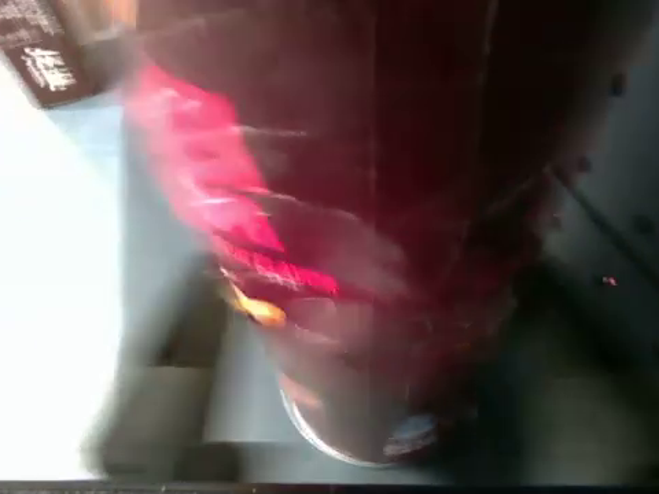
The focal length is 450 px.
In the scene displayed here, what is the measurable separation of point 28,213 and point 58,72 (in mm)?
100

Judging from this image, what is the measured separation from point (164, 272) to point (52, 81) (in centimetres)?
17.8

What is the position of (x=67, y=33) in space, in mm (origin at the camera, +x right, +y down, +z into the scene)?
(-166, -136, 293)

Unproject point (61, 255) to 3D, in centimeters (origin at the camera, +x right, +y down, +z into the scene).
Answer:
(-14.8, 0.5, 25.5)

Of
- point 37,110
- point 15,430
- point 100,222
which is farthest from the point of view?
point 37,110

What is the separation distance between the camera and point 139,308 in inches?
8.82

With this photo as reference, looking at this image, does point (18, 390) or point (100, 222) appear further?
point (100, 222)

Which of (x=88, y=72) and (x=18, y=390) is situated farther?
(x=88, y=72)

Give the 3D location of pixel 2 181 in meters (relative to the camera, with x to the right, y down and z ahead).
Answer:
(-0.215, -0.043, 0.305)

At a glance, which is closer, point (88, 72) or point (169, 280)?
point (169, 280)

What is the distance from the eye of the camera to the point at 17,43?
0.289m

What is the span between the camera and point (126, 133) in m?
0.320

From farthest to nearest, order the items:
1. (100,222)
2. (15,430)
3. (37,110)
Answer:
(37,110) > (100,222) > (15,430)

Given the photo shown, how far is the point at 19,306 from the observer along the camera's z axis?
23.6 cm

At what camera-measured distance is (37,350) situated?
0.218 meters

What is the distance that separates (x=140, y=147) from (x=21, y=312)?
0.412 feet

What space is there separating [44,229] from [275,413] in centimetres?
19.6

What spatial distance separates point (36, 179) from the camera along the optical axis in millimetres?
302

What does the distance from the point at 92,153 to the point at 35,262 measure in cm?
9.2

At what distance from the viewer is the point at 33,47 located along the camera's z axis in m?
0.293

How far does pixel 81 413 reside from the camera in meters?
0.194

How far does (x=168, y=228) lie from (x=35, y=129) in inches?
6.69

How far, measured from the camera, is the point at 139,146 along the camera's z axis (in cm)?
30.7
